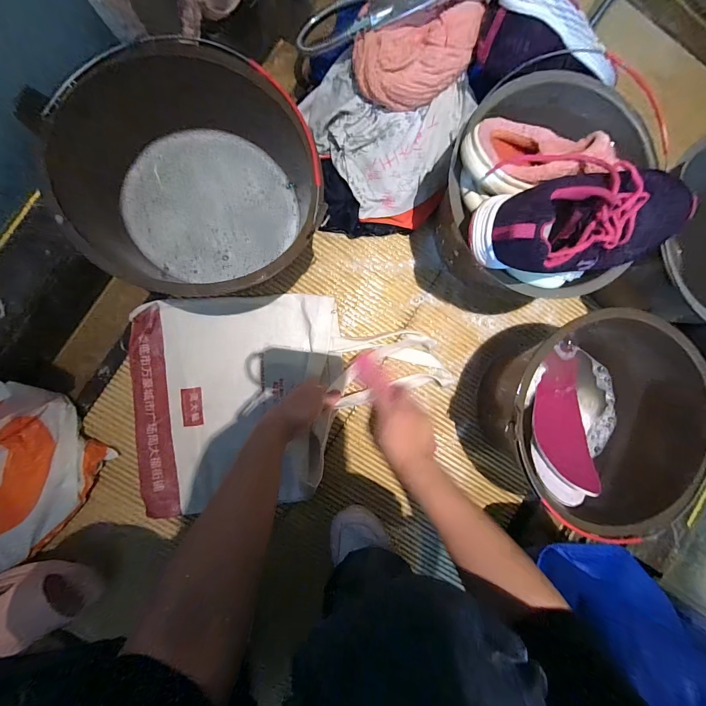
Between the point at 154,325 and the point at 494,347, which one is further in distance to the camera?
the point at 494,347

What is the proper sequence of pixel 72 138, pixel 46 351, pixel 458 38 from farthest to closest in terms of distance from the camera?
pixel 46 351 > pixel 458 38 > pixel 72 138

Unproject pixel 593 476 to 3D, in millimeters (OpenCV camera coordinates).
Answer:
(323, 166, 434)

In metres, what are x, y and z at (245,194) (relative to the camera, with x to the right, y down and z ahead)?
(-0.147, -0.216, 0.440)

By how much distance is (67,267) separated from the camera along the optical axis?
18.22 inches

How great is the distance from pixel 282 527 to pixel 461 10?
76.9cm

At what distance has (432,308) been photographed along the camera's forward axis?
56.3 cm

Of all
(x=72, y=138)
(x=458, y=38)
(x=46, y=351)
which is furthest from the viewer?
(x=46, y=351)

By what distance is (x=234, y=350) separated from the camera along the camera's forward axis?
526 millimetres

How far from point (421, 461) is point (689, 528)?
443mm

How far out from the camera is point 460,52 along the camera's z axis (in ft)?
1.379

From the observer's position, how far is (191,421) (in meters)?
0.509

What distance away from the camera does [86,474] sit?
48.1 centimetres

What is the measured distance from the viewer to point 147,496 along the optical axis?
0.506m

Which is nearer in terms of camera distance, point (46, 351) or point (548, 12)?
point (548, 12)

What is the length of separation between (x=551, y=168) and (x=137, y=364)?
1.995ft

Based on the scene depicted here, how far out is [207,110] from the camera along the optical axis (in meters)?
0.464

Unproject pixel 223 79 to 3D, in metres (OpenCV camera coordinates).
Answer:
(-0.180, -0.382, 0.451)

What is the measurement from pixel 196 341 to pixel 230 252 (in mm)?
165

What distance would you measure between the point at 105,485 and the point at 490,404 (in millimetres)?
646

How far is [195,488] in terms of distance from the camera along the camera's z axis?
0.506 m

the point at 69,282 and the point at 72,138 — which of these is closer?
the point at 72,138

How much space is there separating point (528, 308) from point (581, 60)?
0.341 metres
